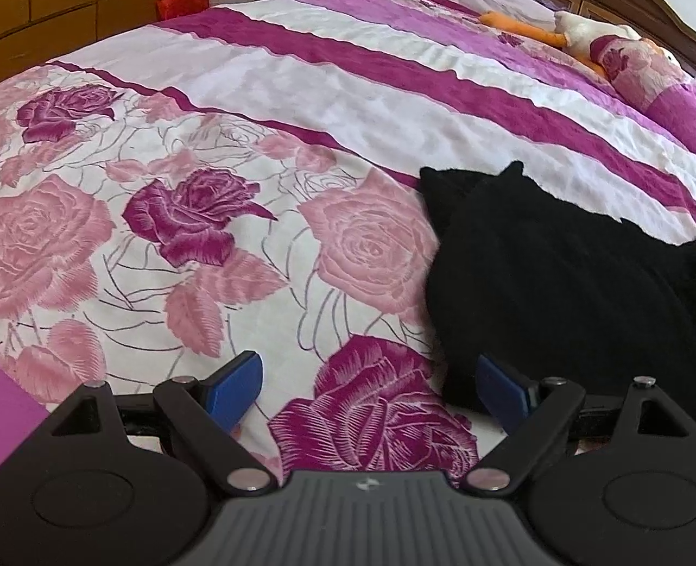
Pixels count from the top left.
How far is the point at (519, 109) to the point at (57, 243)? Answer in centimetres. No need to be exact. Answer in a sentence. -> It's about 59cm.
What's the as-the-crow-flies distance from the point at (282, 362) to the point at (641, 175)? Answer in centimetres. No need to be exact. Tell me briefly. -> Roughly 58cm.
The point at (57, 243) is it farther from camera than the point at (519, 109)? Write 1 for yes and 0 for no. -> 0
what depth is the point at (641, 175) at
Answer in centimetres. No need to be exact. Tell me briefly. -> 47cm, roughly.
